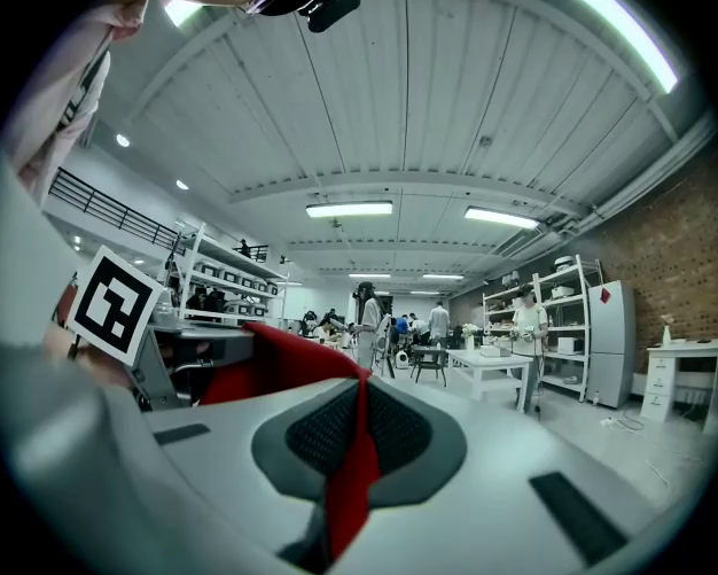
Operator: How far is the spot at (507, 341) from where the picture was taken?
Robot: Around 286.6 cm.
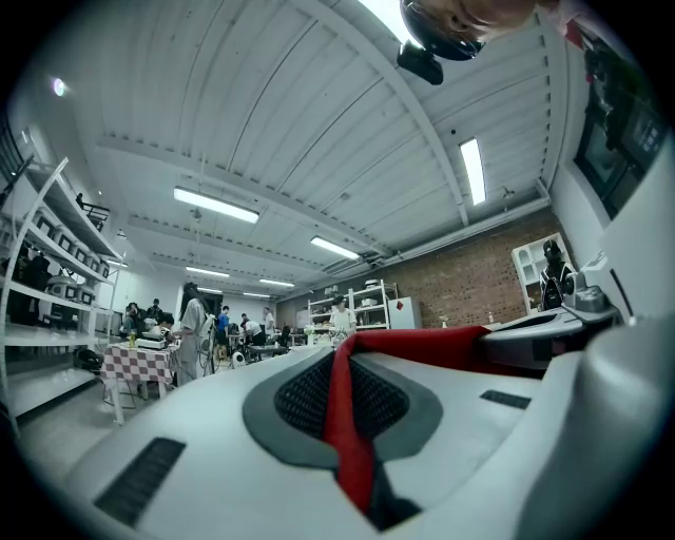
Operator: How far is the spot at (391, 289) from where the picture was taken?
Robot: Around 382.7 cm.
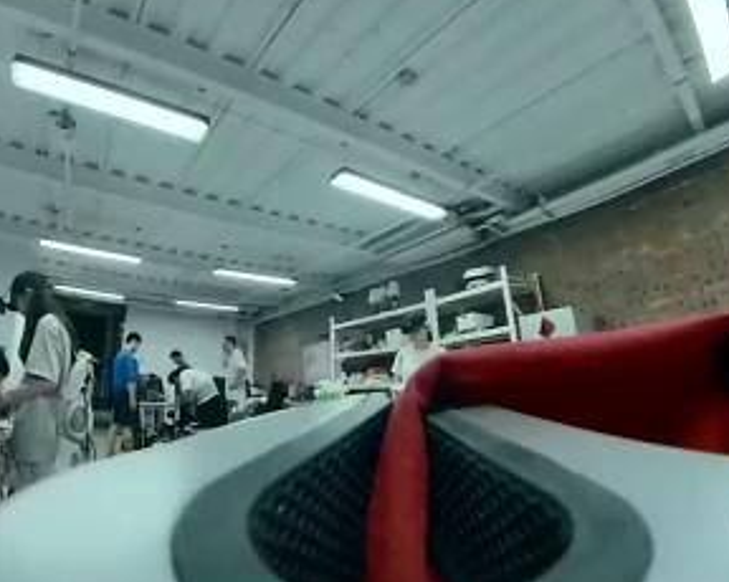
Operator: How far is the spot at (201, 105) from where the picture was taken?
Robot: Around 240.9 cm.
